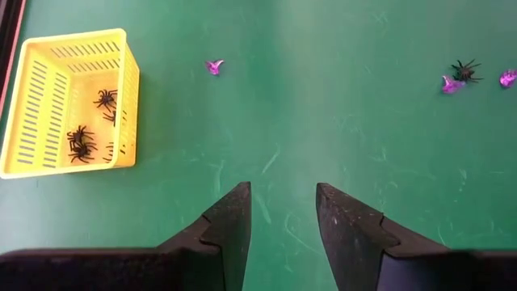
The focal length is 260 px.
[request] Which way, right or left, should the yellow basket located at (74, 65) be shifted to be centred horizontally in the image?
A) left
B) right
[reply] B) right
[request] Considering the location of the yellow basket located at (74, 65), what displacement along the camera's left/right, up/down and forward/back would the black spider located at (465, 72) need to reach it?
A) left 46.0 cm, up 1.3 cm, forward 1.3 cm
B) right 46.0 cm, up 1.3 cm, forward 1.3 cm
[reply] A) left 46.0 cm, up 1.3 cm, forward 1.3 cm
